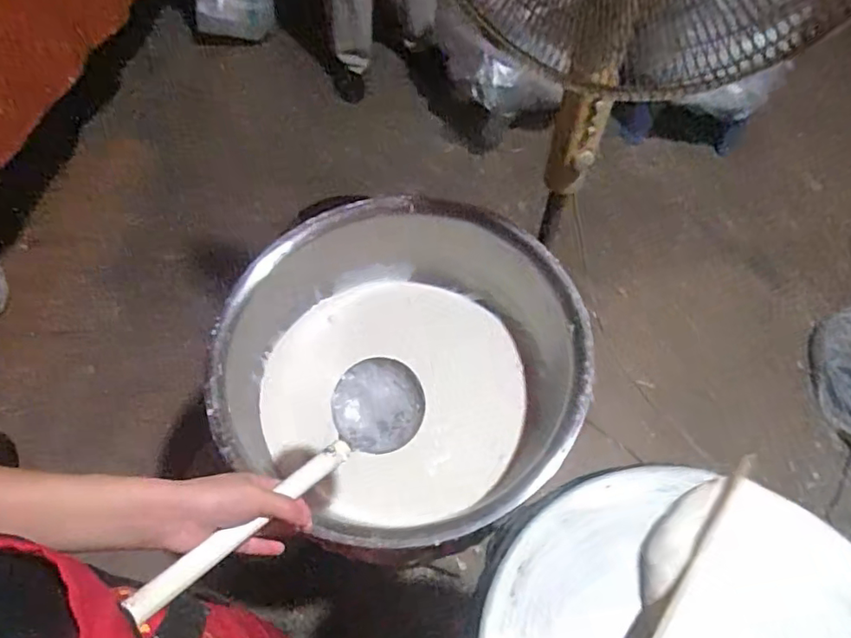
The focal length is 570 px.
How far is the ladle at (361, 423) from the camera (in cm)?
49.2
